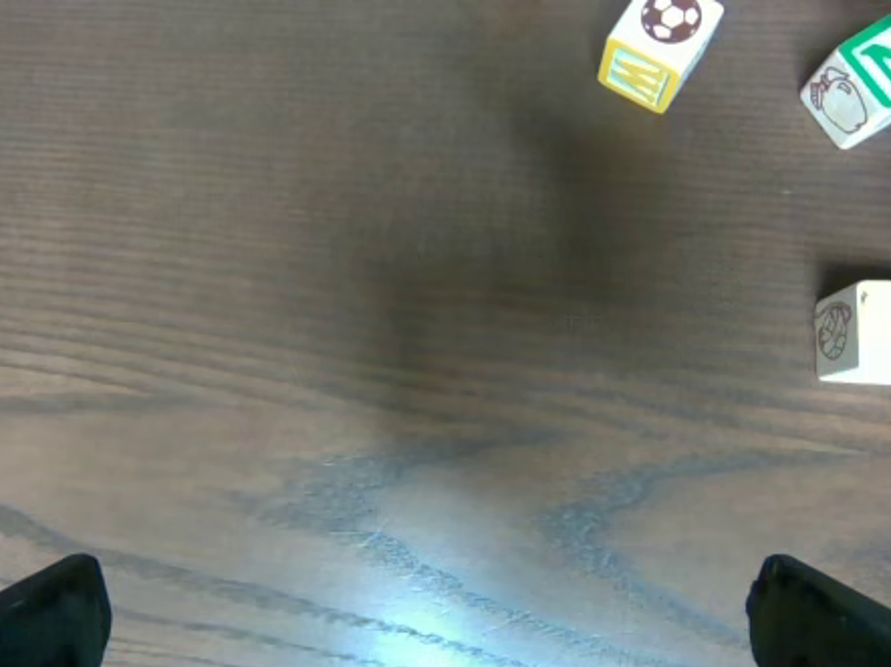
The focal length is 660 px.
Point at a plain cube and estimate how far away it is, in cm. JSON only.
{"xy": [885, 321], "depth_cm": 20.7}
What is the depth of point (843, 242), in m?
0.242
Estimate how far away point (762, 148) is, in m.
0.251
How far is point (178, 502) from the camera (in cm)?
25.8
